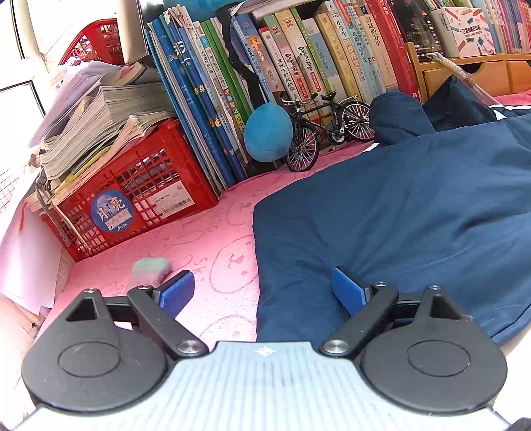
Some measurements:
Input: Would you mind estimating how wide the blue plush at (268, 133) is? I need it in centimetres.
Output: 6.1 cm
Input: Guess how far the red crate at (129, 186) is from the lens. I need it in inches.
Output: The depth is 13.3 in.
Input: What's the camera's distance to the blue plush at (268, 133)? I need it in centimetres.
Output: Roughly 29.3 cm from the viewpoint.
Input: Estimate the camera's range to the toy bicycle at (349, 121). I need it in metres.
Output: About 0.320 m from the camera.
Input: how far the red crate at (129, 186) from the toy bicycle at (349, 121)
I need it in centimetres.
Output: Best guess: 33.8 cm.
